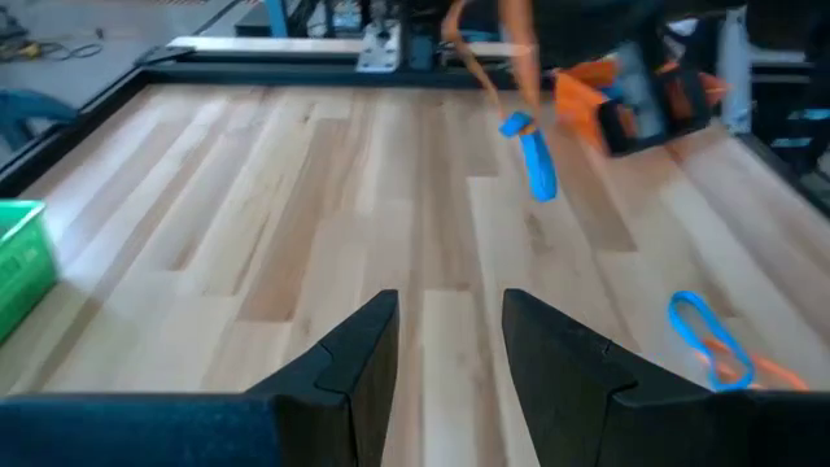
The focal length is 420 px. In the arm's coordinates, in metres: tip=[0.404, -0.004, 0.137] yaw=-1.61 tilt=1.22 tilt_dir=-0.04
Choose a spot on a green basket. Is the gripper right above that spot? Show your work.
Green basket: pixel (27, 261)
Where the gripper would land: below the image
Error right in the image ~ -0.266 m
Error up in the image ~ 0.126 m
Image right, in the arm's axes = (cos(yaw), sin(yaw)) = (cos(-1.61), sin(-1.61)) = (-0.039, -0.999)
Image up, in the arm's axes = (-sin(yaw), cos(yaw)) = (0.999, -0.039)
Move = error right * image right + error up * image up = -0.266 * (-0.039, -0.999) + 0.126 * (0.999, -0.039) = (0.136, 0.261) m
Target = tip + move = (0.404, -0.004) + (0.136, 0.261) = (0.540, 0.257) m
Length of the move = sqrt(0.136**2 + 0.261**2) = 0.294 m
Lined up (within 0.02 m)? 0.294 >= 0.02, so no
